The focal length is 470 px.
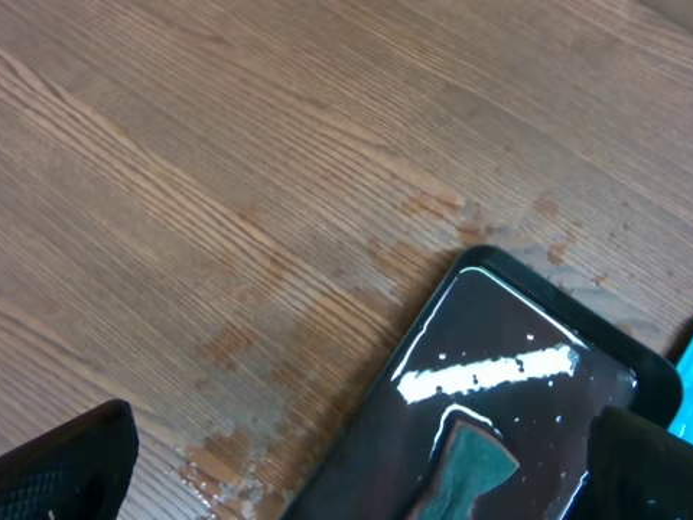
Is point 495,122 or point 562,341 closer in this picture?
point 562,341

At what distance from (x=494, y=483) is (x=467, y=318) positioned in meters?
0.123

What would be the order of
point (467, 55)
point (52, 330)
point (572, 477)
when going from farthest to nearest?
point (467, 55), point (52, 330), point (572, 477)

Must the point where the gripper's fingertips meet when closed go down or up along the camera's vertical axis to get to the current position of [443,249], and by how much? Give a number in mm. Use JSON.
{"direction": "up", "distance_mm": 43}

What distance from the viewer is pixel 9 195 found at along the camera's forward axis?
15.78 inches

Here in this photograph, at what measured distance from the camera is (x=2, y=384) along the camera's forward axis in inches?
14.64

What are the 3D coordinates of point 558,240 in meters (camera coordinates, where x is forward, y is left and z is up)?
(0.380, -0.175, 0.016)

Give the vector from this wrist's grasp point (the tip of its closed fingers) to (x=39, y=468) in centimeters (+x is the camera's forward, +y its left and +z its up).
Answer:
(-2.6, 4.7, 0.4)

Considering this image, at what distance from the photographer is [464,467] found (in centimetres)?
34.4

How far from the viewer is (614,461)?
85 mm

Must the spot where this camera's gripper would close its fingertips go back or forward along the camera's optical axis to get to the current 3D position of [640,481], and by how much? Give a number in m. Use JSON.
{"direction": "back", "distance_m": 0.018}

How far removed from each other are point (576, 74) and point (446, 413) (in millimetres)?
315

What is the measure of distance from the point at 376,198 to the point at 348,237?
0.040m

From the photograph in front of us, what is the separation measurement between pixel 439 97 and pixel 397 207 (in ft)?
0.352

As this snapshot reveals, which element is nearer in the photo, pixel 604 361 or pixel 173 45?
pixel 604 361

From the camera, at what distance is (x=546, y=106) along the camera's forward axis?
403 millimetres

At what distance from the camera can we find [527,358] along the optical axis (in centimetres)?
35.9

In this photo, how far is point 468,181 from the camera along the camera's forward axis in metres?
0.392

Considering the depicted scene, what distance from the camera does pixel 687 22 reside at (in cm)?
41.2

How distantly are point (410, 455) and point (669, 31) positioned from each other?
0.437 meters

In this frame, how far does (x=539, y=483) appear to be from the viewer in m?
0.344

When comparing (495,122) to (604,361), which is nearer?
(604,361)

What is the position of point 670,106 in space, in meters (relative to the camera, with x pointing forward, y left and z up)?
(0.399, -0.286, 0.136)

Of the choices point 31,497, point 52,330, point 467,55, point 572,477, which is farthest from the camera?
point 467,55

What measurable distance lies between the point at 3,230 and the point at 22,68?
0.486 ft

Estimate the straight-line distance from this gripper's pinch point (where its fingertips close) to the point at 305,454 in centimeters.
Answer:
28.5

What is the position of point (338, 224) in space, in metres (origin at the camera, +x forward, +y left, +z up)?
(0.388, 0.006, 0.029)
